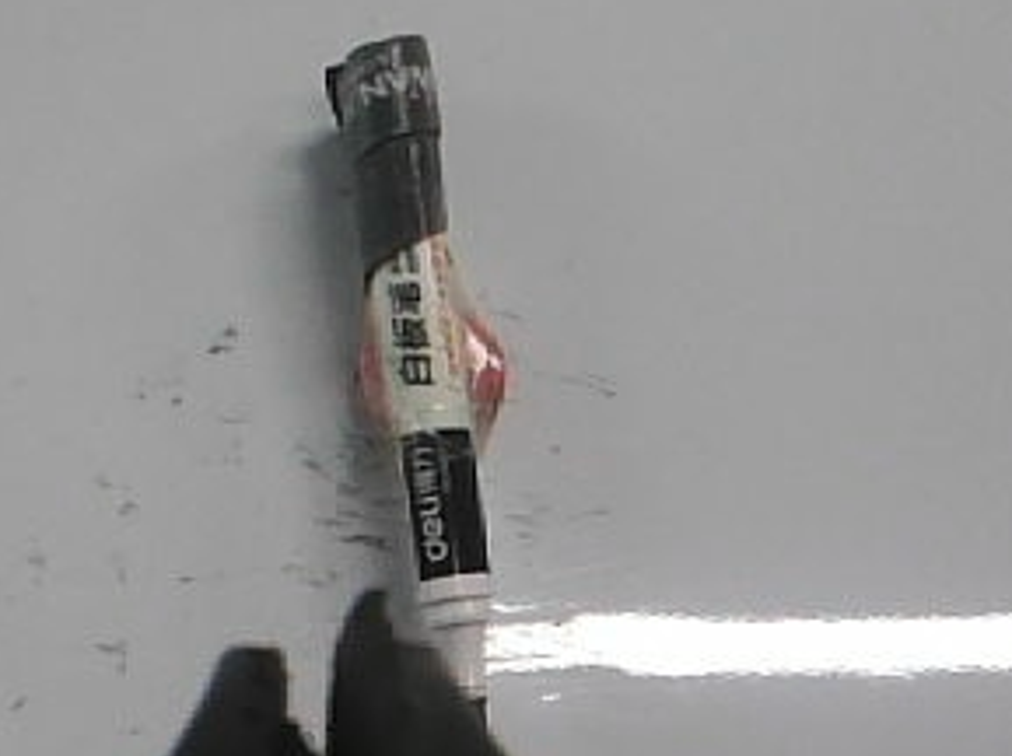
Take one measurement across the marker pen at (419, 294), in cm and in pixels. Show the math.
Real span: about 12.7 cm
Edges: (378, 44), (486, 693)
Span in the image = sqrt((486 - 378)^2 + (693 - 44)^2) = 658 px
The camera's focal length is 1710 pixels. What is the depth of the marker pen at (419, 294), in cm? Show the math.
Distance from the camera = focal length * real span / span in the image = 1710 * 12.7 / 658 = 33.0 cm
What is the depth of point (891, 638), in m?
0.341
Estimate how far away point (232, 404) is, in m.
0.351
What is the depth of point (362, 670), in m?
0.116
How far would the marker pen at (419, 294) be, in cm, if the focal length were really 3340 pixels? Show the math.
Distance from the camera = focal length * real span / span in the image = 3340 * 12.7 / 658 = 64.5 cm
